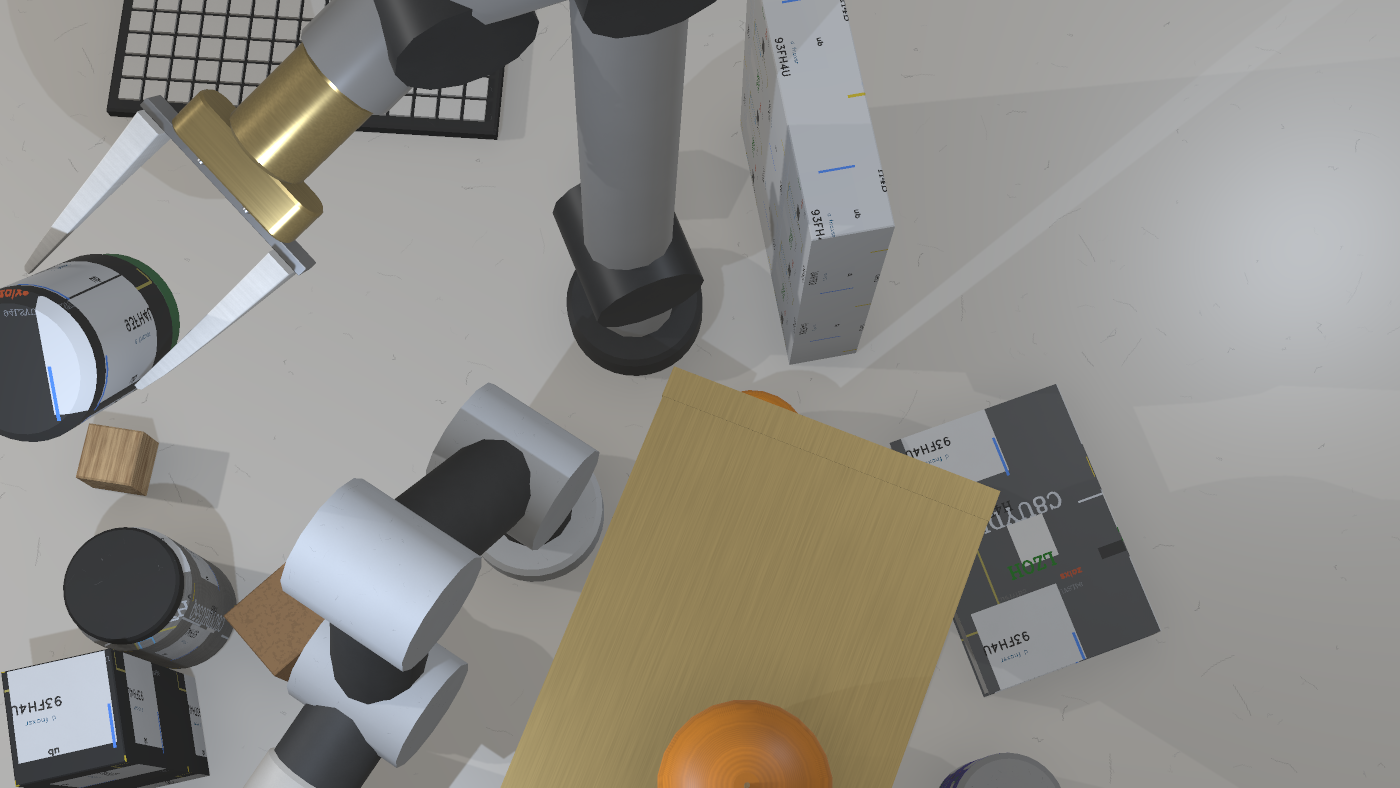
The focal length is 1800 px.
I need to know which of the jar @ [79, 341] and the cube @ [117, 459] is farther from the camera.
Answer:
Looking at the jar @ [79, 341] and the cube @ [117, 459], the one further back is the cube.
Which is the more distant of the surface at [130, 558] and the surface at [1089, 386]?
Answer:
Out of the surface at [130, 558] and the surface at [1089, 386], the one further from the camera is the surface at [1089, 386].
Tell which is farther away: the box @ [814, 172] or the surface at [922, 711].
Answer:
Ranking the box @ [814, 172] and the surface at [922, 711] by depth, the farther comes out as the surface at [922, 711].
